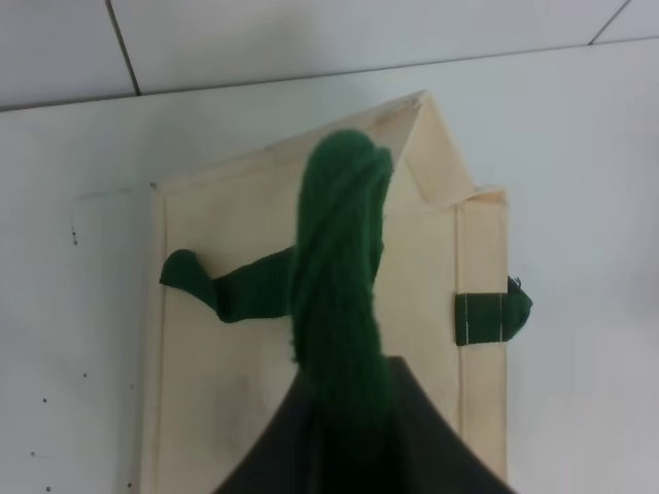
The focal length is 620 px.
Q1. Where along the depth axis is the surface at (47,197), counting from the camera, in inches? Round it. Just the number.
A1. 19

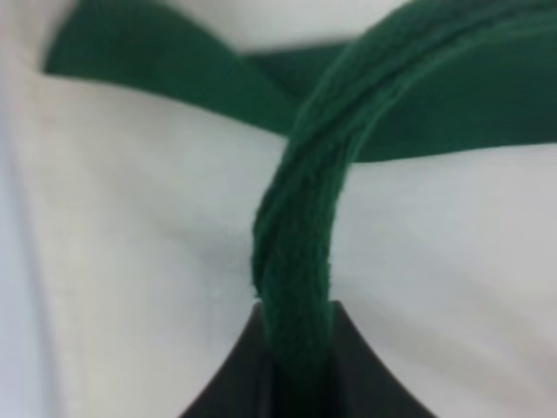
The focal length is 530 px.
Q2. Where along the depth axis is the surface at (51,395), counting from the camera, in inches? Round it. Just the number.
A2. 9

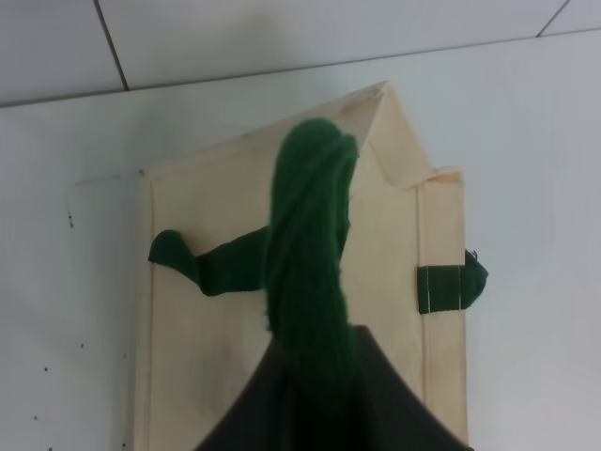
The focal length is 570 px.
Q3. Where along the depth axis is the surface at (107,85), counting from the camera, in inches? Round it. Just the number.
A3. 20

